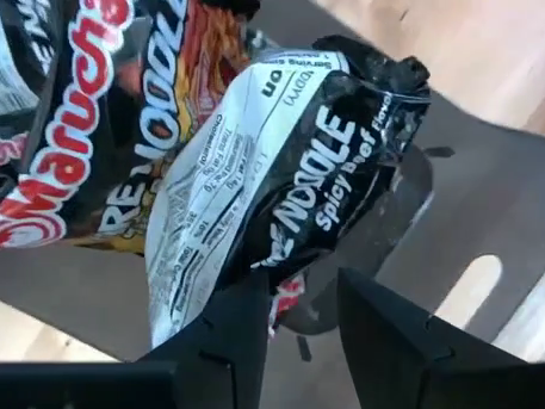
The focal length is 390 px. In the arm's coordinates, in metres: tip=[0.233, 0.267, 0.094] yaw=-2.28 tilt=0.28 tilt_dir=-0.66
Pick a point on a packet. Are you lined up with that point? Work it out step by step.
Packet: at (279, 174)
Where the gripper would land: (298, 285)
Gap right in the picture ≈ -0.005 m
Gap up in the picture ≈ 0.031 m
Picture right, in the arm's axes = (cos(yaw), sin(yaw)) = (cos(-2.28), sin(-2.28)) = (-0.651, -0.759)
Picture up, in the arm's axes = (-sin(yaw), cos(yaw)) = (0.759, -0.651)
Move = gap right × picture right + gap up × picture up = -0.005 × (-0.651, -0.759) + 0.031 × (0.759, -0.651) = (0.027, -0.016) m
Goal = tip + move = (0.233, 0.267) + (0.027, -0.016) = (0.260, 0.251) m
Length of the move = √(0.027² + (-0.016)²) = 0.031 m
Lined up (within 0.02 m)? 0.031 ≥ 0.02, so no
